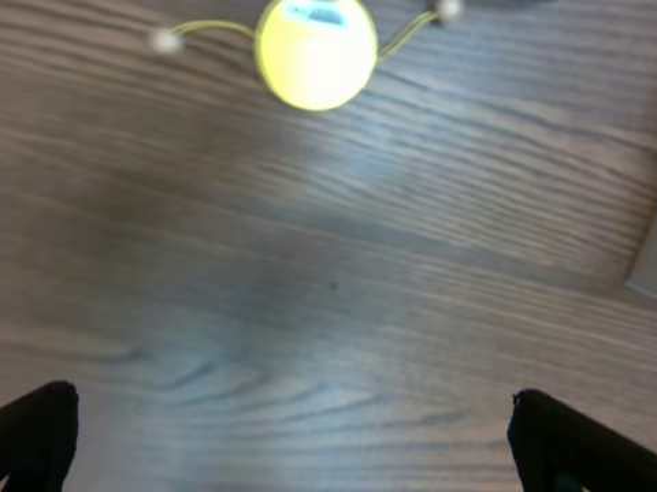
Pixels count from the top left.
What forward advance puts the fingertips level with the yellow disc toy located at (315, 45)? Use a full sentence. Along the gripper's pointing direction, the yellow disc toy located at (315, 45) lies ahead of the fingertips by 135 mm.
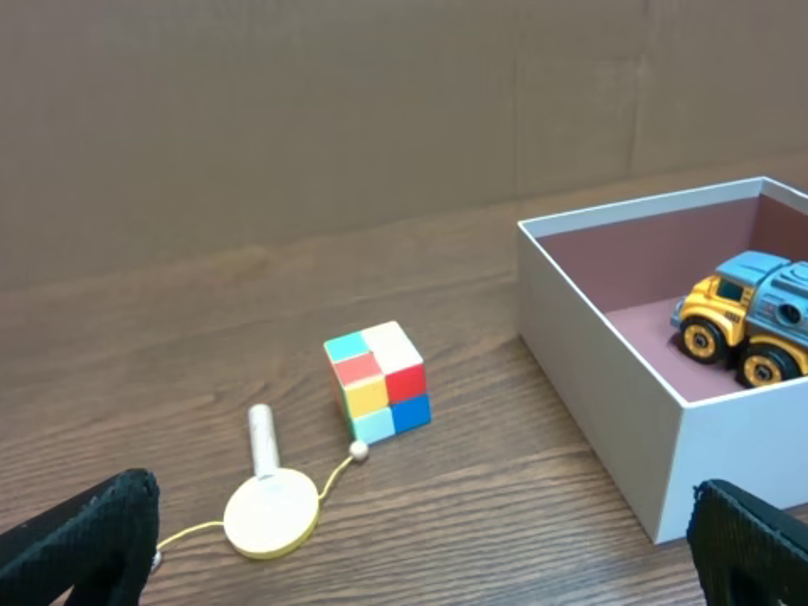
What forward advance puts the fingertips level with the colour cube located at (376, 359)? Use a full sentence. Along the gripper's pointing direction, the colour cube located at (376, 359) lies ahead of the fingertips by 208 mm.
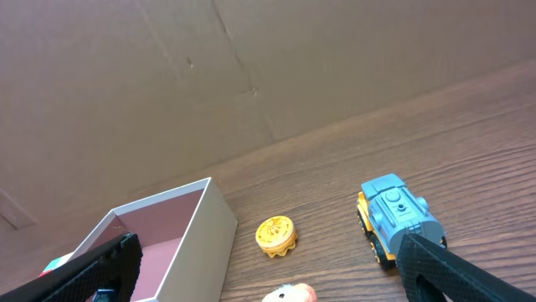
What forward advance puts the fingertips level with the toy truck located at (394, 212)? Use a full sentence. Along the gripper's pointing direction, the toy truck located at (394, 212) lies ahead of the fingertips by 123 mm.
